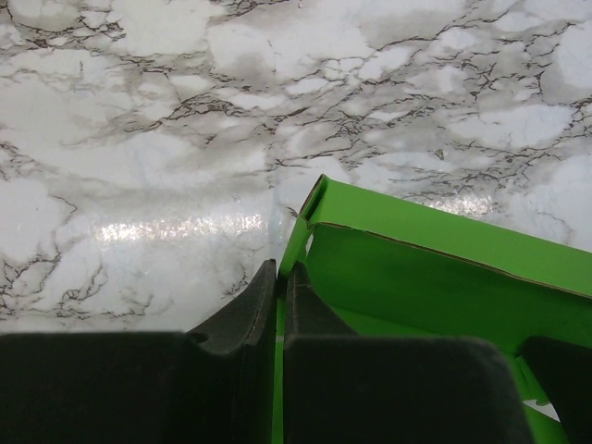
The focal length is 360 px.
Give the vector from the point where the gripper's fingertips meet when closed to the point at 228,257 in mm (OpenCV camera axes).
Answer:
(-33, -2, 51)

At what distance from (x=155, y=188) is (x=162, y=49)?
0.081 meters

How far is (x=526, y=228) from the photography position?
0.208 meters

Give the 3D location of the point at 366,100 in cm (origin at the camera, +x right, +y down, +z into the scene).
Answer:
(4.0, -7.3, 21.0)

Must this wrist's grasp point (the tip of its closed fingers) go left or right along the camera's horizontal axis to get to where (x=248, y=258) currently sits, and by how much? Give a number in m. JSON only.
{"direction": "left", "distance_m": 0.021}

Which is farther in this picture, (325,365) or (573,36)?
(573,36)

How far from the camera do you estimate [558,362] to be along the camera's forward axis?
6.12 inches

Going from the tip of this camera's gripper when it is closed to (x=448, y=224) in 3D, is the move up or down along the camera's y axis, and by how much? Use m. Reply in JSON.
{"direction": "up", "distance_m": 0.019}

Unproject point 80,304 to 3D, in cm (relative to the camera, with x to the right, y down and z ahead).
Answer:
(-11.9, 4.3, 19.5)

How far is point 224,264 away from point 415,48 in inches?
6.64

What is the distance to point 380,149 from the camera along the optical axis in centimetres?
20.8

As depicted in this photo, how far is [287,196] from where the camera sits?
0.669ft

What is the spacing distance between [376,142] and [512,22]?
4.50 inches

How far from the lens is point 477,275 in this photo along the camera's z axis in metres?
0.154

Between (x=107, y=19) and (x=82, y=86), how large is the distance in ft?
0.138

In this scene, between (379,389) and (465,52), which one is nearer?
(379,389)

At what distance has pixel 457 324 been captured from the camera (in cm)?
17.3

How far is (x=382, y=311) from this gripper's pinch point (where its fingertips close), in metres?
0.057

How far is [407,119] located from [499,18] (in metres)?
0.088

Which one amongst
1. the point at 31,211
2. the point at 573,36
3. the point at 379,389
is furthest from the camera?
the point at 573,36

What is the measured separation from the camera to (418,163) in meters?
0.208

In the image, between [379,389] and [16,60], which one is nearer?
[379,389]

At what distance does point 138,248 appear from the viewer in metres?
0.199

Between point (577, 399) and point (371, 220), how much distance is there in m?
0.115

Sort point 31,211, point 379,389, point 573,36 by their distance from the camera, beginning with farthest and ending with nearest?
point 573,36 > point 31,211 > point 379,389

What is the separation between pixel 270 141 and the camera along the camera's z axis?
8.12 inches

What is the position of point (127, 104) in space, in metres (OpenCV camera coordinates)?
(-0.098, -0.069, 0.205)
